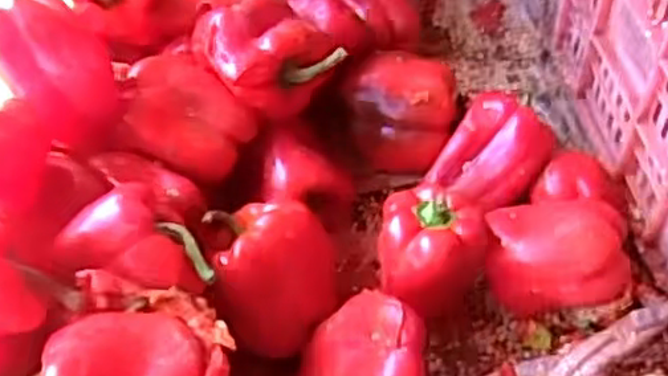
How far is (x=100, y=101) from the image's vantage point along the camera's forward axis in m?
0.67

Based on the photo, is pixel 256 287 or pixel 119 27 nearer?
pixel 256 287

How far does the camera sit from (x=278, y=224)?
666 mm

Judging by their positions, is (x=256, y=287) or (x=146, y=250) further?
(x=256, y=287)

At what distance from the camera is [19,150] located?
1.882 feet

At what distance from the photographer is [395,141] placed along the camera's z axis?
30.38 inches

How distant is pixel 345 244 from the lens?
784 mm

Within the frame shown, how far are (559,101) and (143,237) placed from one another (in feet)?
1.46

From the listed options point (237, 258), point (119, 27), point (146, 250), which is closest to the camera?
point (146, 250)

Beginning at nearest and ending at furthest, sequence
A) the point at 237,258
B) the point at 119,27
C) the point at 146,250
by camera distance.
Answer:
1. the point at 146,250
2. the point at 237,258
3. the point at 119,27

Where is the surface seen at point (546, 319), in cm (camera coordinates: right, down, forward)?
(17.5, 10.7, 72.4)

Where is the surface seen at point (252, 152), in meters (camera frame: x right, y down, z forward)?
(-0.071, -0.031, 0.746)

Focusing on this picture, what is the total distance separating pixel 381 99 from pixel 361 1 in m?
0.13

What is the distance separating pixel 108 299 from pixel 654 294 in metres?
0.44

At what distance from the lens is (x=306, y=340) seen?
69.1 cm

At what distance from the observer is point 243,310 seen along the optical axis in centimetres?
66.1

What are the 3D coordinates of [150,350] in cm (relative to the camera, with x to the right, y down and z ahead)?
(-11.0, 9.6, 52.6)

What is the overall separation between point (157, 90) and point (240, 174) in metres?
0.11

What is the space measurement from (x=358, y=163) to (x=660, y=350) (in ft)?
1.07

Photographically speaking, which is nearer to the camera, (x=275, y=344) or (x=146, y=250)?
(x=146, y=250)

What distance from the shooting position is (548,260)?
26.27 inches

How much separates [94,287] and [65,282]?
22 millimetres

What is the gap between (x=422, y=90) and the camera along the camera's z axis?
761 mm
